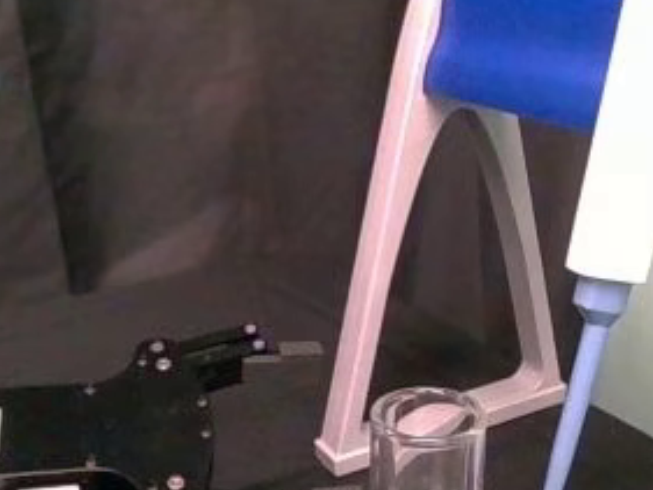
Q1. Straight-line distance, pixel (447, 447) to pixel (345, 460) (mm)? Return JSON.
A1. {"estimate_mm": 378}

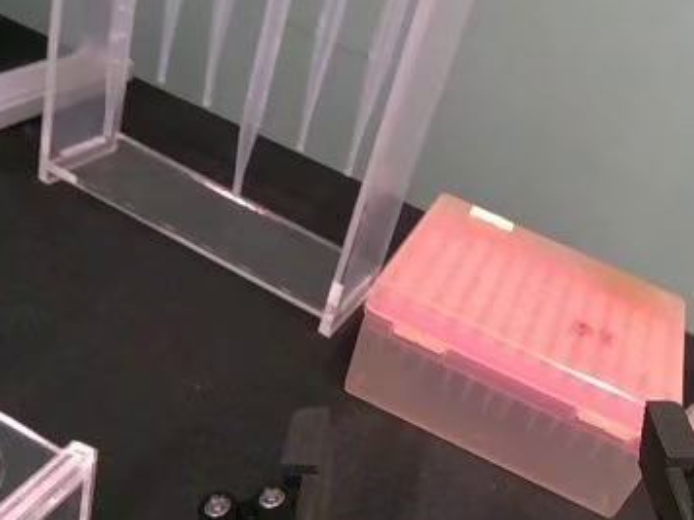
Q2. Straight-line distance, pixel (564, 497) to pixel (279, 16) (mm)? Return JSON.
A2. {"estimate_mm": 211}

